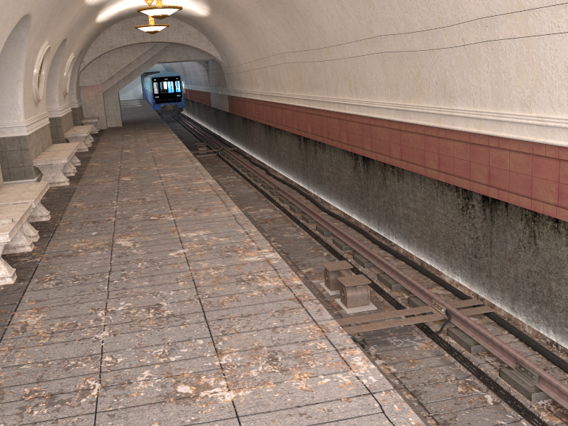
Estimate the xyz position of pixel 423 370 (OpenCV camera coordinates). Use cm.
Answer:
(137, 154, 629)

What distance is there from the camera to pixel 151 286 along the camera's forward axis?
5.75 m

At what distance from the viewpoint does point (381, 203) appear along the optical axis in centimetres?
1064

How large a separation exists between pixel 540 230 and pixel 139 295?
3.95m

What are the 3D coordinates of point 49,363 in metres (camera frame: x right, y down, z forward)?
(-1.57, 1.01, 4.28)

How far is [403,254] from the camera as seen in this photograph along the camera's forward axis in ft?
32.0

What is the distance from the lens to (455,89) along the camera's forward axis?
7.58 metres

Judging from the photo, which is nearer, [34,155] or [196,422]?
[196,422]

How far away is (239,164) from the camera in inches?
781

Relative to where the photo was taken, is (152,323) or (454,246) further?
(454,246)

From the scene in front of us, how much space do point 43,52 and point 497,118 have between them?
9063 mm

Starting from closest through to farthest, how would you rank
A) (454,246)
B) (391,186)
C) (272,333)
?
(272,333) → (454,246) → (391,186)

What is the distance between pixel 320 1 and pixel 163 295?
6.80m

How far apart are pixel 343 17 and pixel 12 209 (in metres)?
5.83

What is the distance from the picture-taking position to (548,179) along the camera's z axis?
6.09m

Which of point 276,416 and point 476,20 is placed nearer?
point 276,416

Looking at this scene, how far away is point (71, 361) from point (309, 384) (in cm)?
166

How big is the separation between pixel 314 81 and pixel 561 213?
8.03 meters

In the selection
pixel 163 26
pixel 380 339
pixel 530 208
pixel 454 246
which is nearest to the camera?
pixel 530 208

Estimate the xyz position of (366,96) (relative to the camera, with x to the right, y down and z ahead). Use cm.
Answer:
(133, -188, 1048)

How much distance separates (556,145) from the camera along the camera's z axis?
5905 mm

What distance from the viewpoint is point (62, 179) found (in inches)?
465

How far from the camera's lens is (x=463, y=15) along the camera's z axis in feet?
22.6
